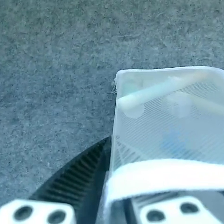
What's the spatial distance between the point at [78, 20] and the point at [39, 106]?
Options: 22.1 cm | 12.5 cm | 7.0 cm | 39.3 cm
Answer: 12.5 cm
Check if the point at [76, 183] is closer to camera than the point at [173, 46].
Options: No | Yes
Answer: Yes
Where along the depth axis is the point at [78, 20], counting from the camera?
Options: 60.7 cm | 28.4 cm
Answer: 28.4 cm
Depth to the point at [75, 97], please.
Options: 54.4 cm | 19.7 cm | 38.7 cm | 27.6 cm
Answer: 27.6 cm
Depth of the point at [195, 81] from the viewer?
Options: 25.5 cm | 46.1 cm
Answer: 25.5 cm
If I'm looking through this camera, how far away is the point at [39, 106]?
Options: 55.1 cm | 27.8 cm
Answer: 27.8 cm
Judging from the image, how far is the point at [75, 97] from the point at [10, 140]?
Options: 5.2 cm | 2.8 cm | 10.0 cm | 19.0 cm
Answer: 10.0 cm
